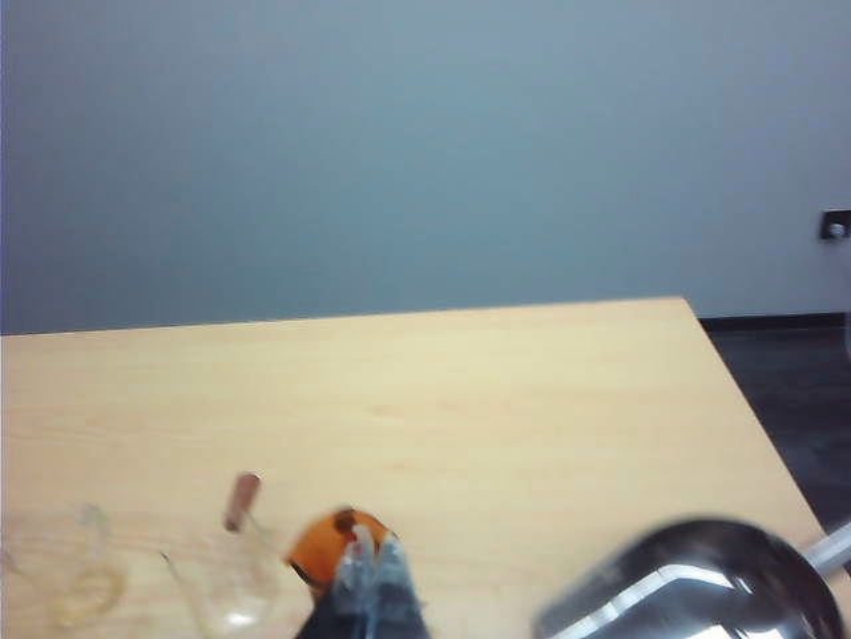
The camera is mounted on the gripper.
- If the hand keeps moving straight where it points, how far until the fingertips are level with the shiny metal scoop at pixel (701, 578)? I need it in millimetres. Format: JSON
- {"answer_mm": 176}
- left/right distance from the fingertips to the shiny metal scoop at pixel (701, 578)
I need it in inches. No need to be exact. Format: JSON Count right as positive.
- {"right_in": 7}
